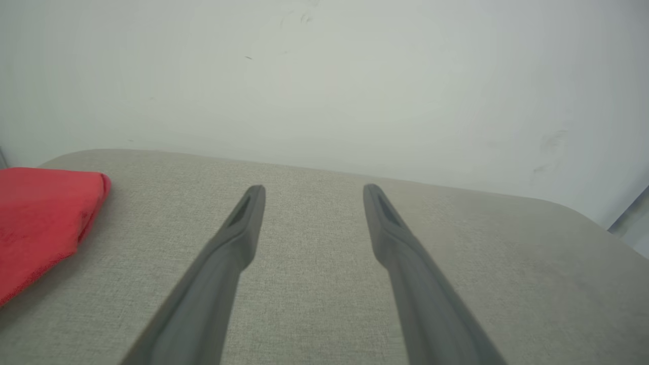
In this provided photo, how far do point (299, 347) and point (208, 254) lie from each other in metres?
0.170

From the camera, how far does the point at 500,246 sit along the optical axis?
0.355 m

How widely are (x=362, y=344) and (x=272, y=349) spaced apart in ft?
0.245

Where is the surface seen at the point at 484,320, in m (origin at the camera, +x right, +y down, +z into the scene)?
(0.164, 0.148, 0.242)

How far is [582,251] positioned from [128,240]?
657 millimetres

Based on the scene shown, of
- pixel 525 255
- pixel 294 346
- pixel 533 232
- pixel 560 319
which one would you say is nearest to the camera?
pixel 294 346

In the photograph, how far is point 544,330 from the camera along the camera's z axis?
0.245m

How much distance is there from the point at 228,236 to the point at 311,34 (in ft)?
1.731

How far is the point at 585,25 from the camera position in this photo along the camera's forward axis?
53.2 centimetres

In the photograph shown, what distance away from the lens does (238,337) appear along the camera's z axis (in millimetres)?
192

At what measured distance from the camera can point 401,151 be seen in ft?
2.141

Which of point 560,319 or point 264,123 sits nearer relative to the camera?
point 560,319

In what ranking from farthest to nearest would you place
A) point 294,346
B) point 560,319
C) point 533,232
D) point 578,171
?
point 578,171 > point 533,232 > point 560,319 > point 294,346

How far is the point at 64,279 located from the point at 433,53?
0.684 m

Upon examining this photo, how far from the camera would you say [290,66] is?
0.532 m

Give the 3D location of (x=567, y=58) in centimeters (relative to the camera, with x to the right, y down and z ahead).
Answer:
(59.6, -28.3, 56.8)

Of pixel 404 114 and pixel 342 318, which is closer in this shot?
pixel 342 318

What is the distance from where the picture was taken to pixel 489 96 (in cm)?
60.1

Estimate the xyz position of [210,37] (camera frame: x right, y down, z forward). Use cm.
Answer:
(-22.6, -27.7, 49.3)

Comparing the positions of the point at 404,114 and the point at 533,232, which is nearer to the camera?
the point at 533,232

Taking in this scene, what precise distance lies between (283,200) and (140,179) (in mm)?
204

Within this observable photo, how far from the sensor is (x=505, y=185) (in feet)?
2.424

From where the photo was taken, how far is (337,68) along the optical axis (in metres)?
0.541
